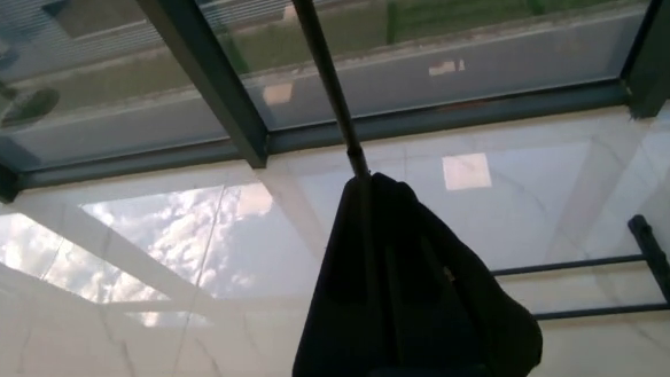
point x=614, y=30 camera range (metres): 1.24
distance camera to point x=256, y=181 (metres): 1.58
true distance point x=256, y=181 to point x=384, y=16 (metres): 0.81
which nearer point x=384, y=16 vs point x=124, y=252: point x=384, y=16
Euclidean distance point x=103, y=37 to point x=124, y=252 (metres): 0.82
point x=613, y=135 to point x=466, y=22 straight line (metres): 0.66
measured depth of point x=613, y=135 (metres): 1.30
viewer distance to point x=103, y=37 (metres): 1.29
